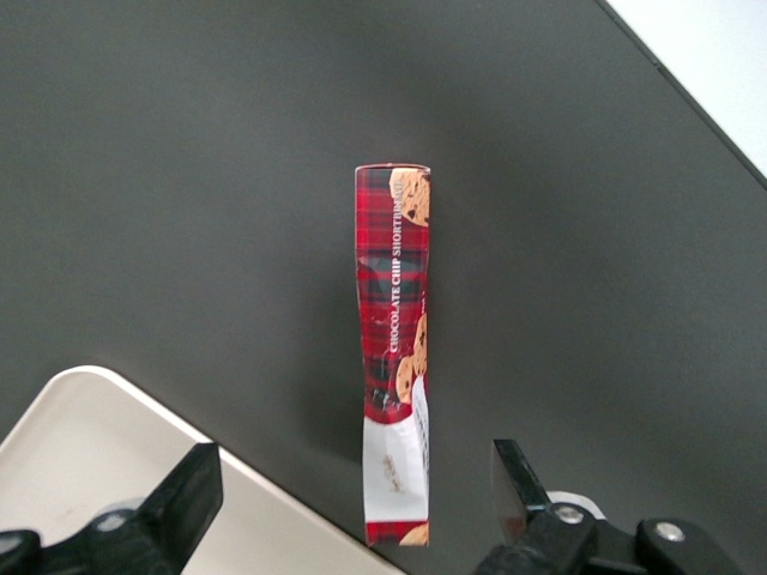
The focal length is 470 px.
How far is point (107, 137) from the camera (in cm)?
32.2
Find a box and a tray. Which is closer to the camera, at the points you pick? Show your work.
Box: pixel (393, 349), depth ≈ 26.5 cm
Tray: pixel (96, 455), depth ≈ 36.7 cm
Comparison: 26.5 < 36.7
Closer: box
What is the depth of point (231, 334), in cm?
35.4
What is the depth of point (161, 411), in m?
0.362
